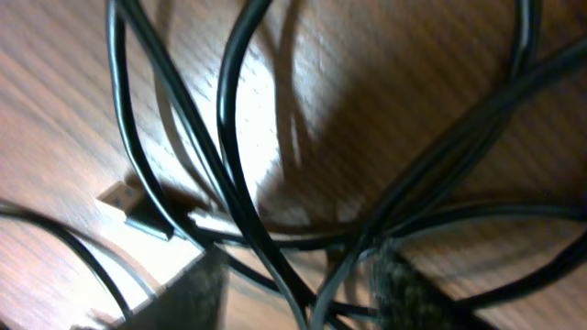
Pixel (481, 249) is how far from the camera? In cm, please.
9.6 cm

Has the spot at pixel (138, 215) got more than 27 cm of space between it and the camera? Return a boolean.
false

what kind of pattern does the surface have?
It has a streaky, wood-grain look.

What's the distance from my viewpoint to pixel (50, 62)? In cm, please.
10.1 cm

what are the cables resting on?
They're lying on a brown surface that looks like wood.

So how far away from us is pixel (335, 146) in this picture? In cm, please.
9.2 cm

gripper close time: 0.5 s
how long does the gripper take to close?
0.5 s

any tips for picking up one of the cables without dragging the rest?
Grip a single strand where it's clear of the crossings and lift slowly, since they overlap and may snag.

